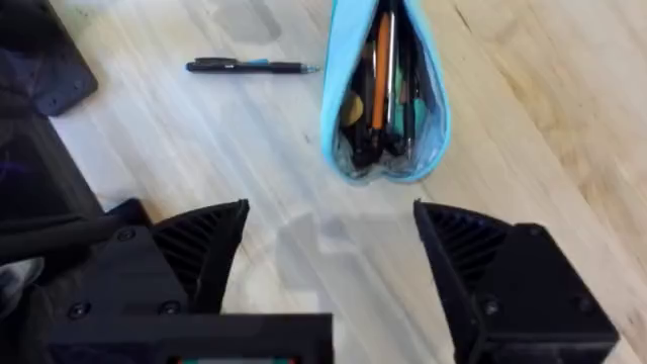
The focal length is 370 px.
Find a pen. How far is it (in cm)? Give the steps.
Position in the image: (205, 65)
Edge pixels: (187, 64), (318, 68)
Apparent size = sqrt((318 - 187)^2 + (68 - 64)^2) = 131 px
Real size: about 14.3 cm
Distance = focal length * real size / apparent size = 370 * 14.3 / 131 = 40.4 cm
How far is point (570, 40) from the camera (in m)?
0.389
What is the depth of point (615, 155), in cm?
38.6
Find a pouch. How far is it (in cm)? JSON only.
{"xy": [428, 157], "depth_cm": 32.9}
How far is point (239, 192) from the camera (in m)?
0.408
